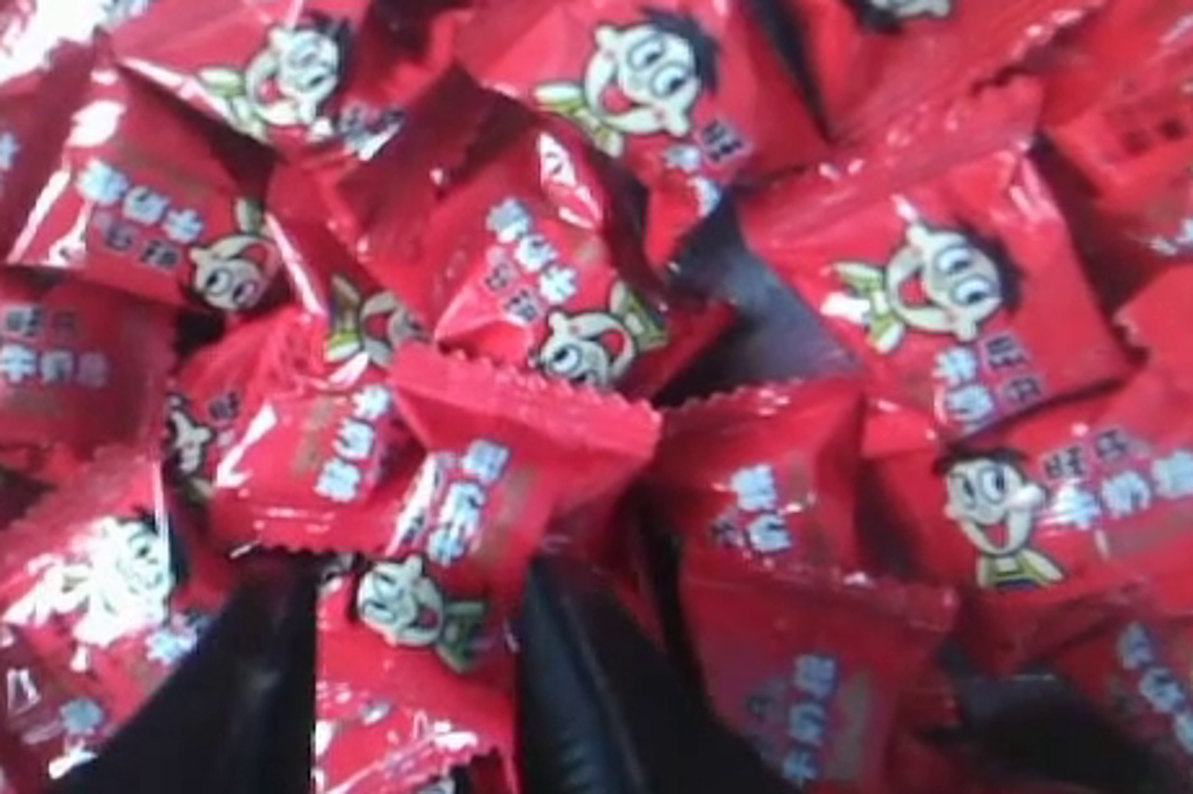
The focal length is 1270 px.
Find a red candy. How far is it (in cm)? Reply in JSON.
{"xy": [932, 259], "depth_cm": 12.7}
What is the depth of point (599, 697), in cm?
9.0
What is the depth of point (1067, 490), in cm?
12.8
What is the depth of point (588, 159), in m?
0.137
